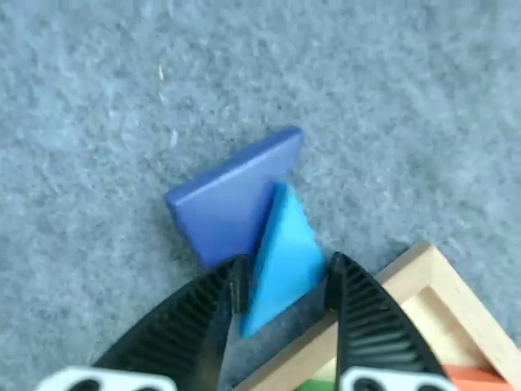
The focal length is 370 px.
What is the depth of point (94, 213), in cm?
12.4
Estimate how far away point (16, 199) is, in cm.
12.4
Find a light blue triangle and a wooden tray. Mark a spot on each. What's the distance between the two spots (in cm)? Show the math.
Light blue triangle: at (280, 253), depth ~ 11.2 cm
Wooden tray: at (423, 260), depth ~ 11.5 cm
Offset across the image ~ 4.5 cm
Depth offset = 11.5 - 11.2 = 0.3 cm
Distance = sqrt(offset across the image**2 + depth offset**2) = sqrt(4.5**2 + 0.3**2) = 4.5 cm
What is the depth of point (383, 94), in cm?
11.7
